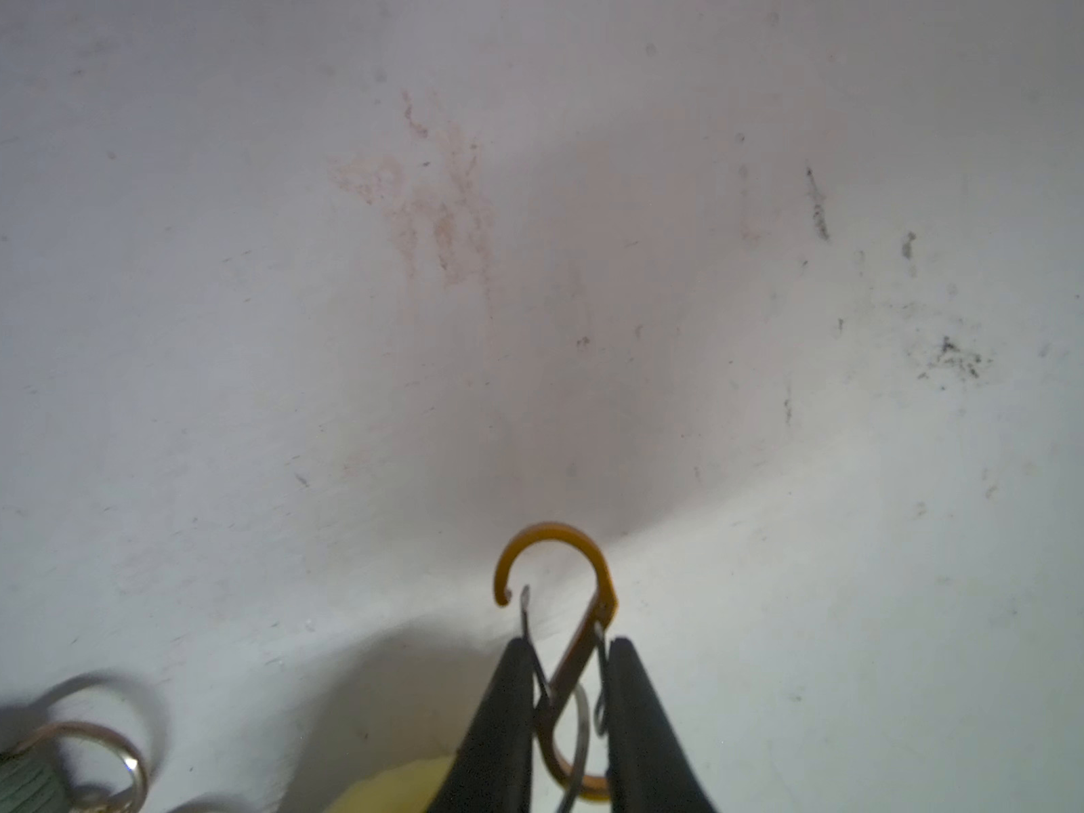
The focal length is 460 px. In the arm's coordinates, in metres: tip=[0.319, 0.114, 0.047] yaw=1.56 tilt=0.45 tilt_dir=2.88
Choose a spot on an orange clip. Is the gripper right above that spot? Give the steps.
Orange clip: pixel (553, 534)
Spot straight below the gripper: (554, 587)
Gap right in the image ≈ 0.000 m
Gap up in the image ≈ 0.014 m
Image right, in the arm's axes = (cos(yaw), sin(yaw)) = (cos(1.56), sin(1.56)) = (0.011, 1.000)
Image up, in the arm's axes = (-sin(yaw), cos(yaw)) = (-1.000, 0.011)
Move = gap right × image right + gap up × image up = 0.000 × (0.011, 1.000) + 0.014 × (-1.000, 0.011) = (-0.014, 0.000) m
Target = tip + move = (0.319, 0.114) + (-0.014, 0.000) = (0.305, 0.114) m
Distance to move = √((-0.014)² + 0.000²) = 0.014 m
Lined up (within 0.02 m)? 0.014 < 0.02, so yes
